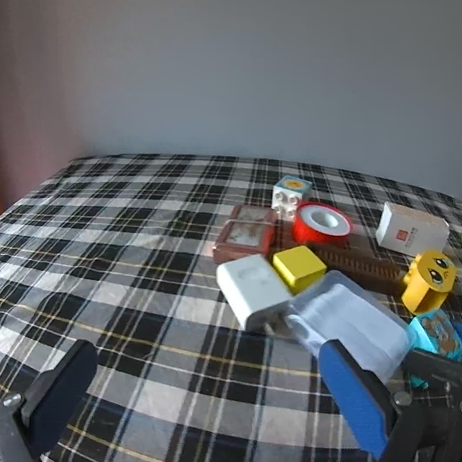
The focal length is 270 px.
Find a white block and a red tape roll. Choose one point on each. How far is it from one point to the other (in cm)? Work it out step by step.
White block: at (254, 291), depth ≈ 16.6 cm
Red tape roll: at (318, 222), depth ≈ 23.0 cm
Offset across the image ≈ 9.2 cm
Depth offset = 23.0 - 16.6 = 6.4 cm
Straight-line distance = sqrt(offset across the image^2 + depth offset^2) = sqrt(9.2^2 + 6.4^2) = 11.2 cm
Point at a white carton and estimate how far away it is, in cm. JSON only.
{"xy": [405, 230], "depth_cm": 20.5}
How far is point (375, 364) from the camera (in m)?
0.120
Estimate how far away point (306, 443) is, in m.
0.110
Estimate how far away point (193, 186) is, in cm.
33.0
